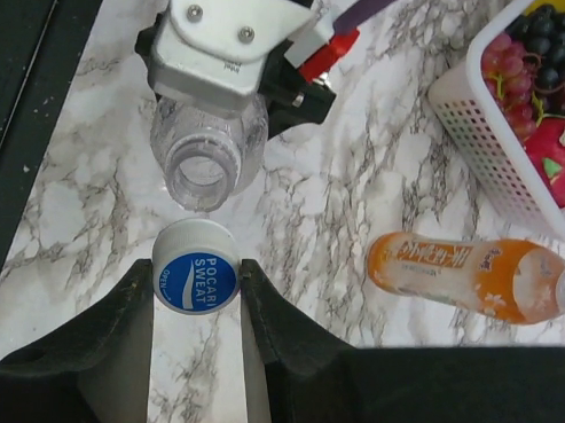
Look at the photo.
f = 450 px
Input: To move the view from the orange bottle @ (514, 281) over to the white cap @ (195, 250), should the camera pan left or right?
Output: left
Input: Someone faces the lens and wants the marble @ (373, 172). Starting from the orange bottle @ (514, 281), which way should they reach, their right or left?
Output: right
Input: Which direction, right or left, do you sweep the marble @ (373, 172) to get it closer to the gripper, as the camera sees it?
Output: left
Input: Ranked by vertical place in the image, with rank 1 nearest the top edge, which of the orange bottle @ (514, 281) or the marble @ (373, 172) has the lower-numbered rank?
Output: the marble
